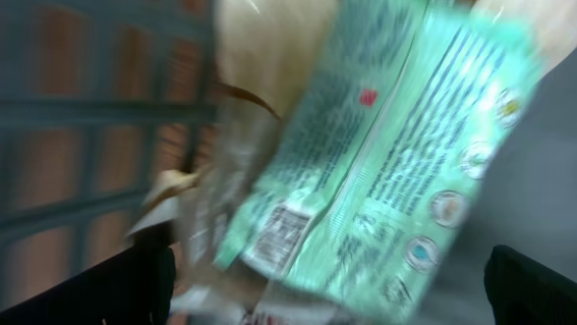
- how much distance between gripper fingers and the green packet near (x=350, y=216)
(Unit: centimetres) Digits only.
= 2
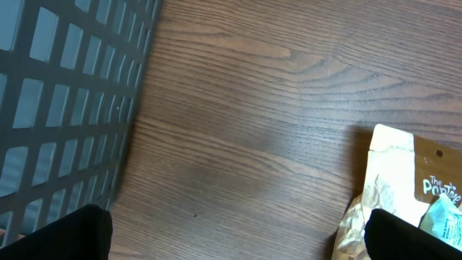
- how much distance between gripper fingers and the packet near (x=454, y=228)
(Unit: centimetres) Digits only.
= 25
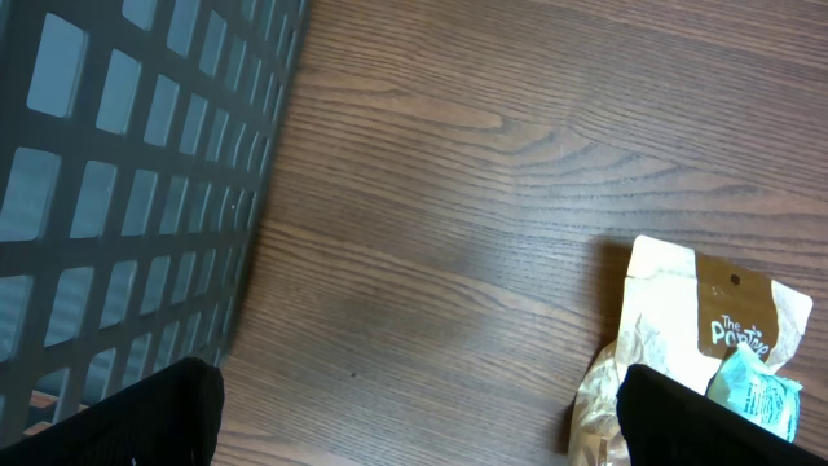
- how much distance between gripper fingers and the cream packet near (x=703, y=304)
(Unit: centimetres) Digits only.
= 24
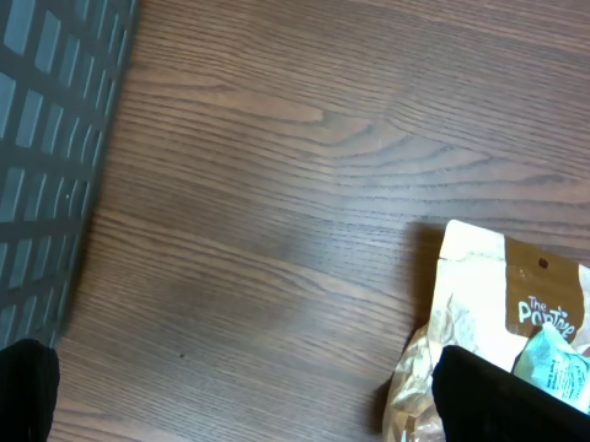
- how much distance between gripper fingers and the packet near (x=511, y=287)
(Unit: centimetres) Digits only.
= 24
